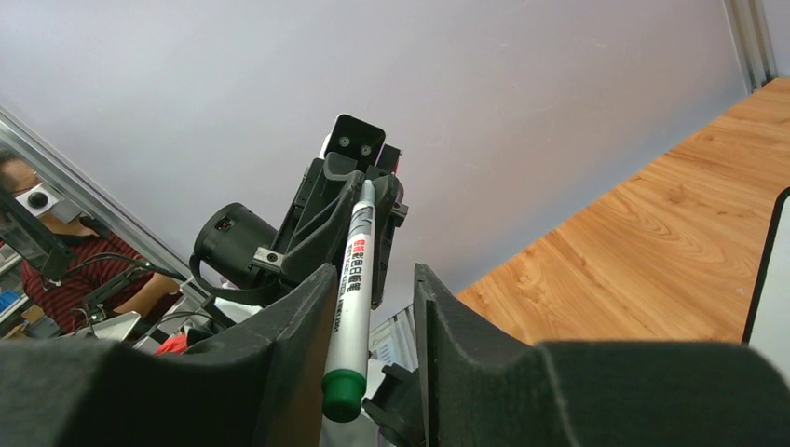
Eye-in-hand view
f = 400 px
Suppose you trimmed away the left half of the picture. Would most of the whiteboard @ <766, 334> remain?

Yes.

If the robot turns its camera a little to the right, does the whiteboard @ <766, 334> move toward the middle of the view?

Yes.

